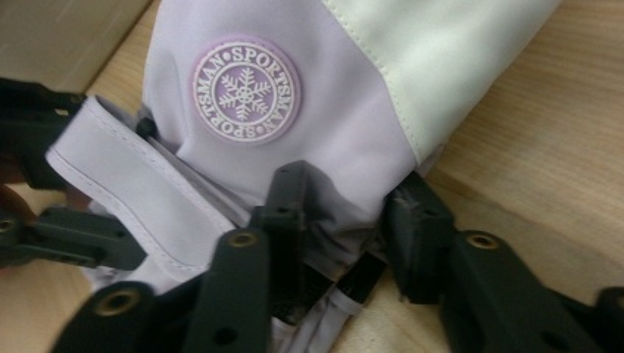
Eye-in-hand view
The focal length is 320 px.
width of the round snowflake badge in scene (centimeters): 3.3
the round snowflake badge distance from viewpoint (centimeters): 9.4
